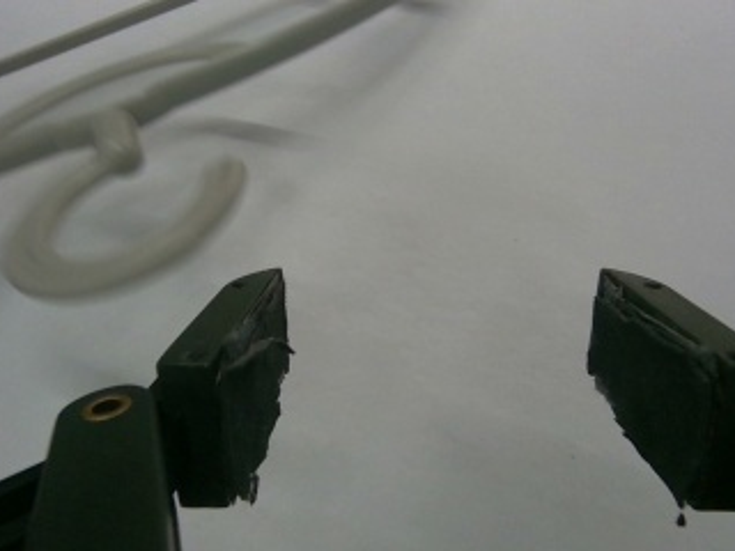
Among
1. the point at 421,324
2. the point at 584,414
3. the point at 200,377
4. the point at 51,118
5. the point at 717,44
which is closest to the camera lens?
the point at 200,377

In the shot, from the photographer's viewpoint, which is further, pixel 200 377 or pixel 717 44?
pixel 717 44

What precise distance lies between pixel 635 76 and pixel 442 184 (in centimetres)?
10.0

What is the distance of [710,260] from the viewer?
163mm

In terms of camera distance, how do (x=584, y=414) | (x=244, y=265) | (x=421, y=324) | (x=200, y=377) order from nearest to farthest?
1. (x=200, y=377)
2. (x=584, y=414)
3. (x=421, y=324)
4. (x=244, y=265)

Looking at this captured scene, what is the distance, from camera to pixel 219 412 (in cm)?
6.9

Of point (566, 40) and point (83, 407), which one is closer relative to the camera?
point (83, 407)

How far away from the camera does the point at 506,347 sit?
0.159 metres

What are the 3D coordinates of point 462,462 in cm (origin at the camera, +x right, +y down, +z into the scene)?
(2.8, 5.5, 14.4)

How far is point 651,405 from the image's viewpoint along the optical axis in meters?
0.077

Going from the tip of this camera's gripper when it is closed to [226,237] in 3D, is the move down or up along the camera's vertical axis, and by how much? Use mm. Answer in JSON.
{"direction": "up", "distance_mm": 21}

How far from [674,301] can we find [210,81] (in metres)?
0.226

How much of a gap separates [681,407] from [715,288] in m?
0.114

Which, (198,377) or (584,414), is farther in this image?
(584,414)

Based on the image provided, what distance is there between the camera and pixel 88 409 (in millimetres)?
68

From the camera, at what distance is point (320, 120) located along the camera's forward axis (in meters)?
0.217

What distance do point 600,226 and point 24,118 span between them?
0.264 m

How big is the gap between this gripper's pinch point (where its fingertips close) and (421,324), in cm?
5.6

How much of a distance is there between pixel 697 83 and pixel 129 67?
263 mm

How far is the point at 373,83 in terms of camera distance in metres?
0.224

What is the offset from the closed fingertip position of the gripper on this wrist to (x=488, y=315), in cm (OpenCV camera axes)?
(2.5, 0.7, 5.3)

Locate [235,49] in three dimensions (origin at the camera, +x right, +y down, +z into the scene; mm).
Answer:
(-65, -112, 250)

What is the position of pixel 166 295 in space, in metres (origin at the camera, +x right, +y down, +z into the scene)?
(-0.073, 0.007, 0.186)

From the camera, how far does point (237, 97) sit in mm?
232

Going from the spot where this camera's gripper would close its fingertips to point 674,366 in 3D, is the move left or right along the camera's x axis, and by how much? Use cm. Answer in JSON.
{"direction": "right", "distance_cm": 2.9}

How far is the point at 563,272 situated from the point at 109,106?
0.218 m

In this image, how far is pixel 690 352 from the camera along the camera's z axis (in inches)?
2.63
